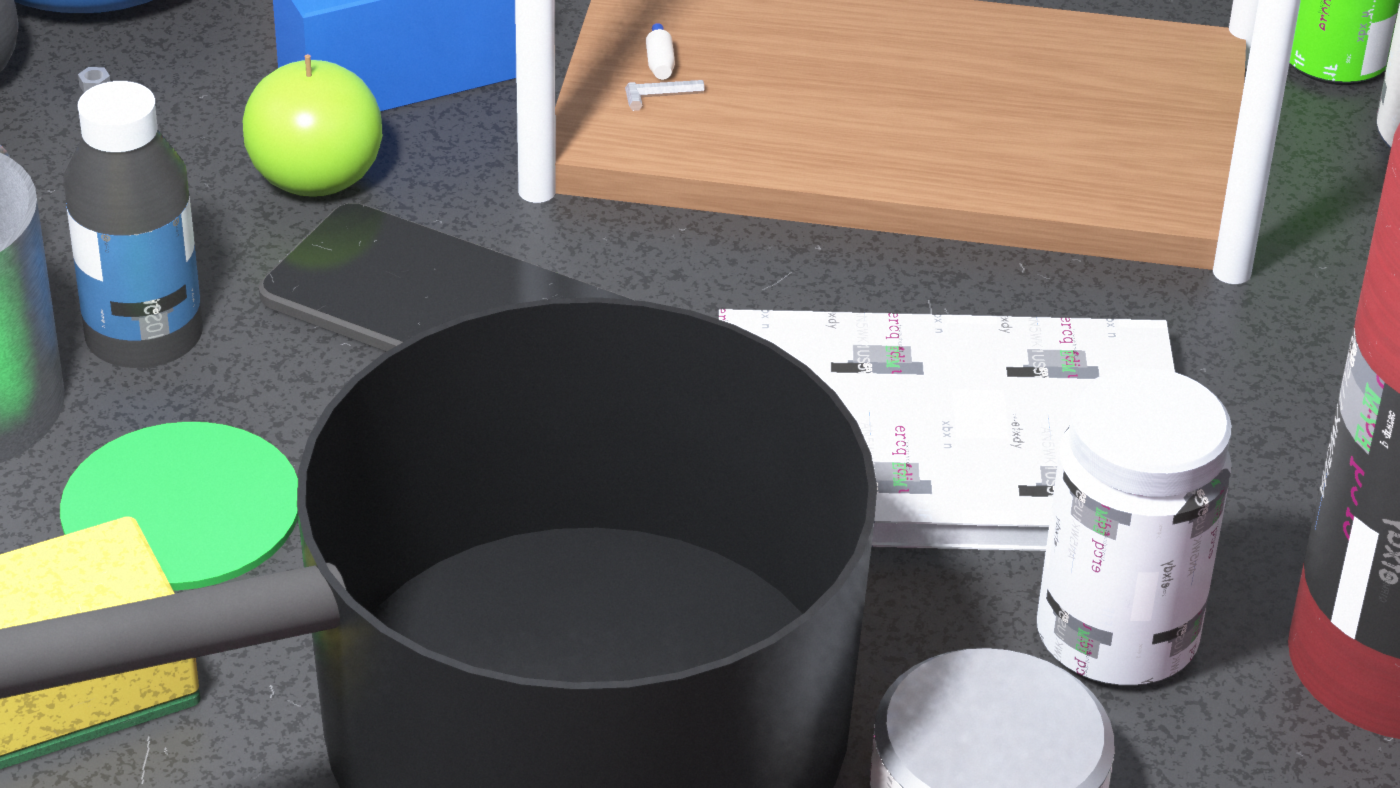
Is it more than 3 m from the camera to the hex key at (660, 90)? (Y/N) -> N
If I'm looking through this camera, how far away is the jar at (1134, 526)? (in meters) A rough figure will do. -> 1.1 m
From this vantage point, how far off is the coaster at (190, 498)? (in meters) A rough figure will do. -> 1.2 m
Quick sanity check: the nut at (92, 77) more than 0.81 m out from the camera? (Y/N) -> Y
What's the distance from my viewpoint to pixel (319, 86)? (in meters) A rough figure will do. -> 1.3 m
Say the depth of pixel (1257, 659). (in meters) A rough figure will do. -> 1.2 m
Give me the depth of pixel (365, 360). (in meters) A rough figure will do. -> 1.3 m
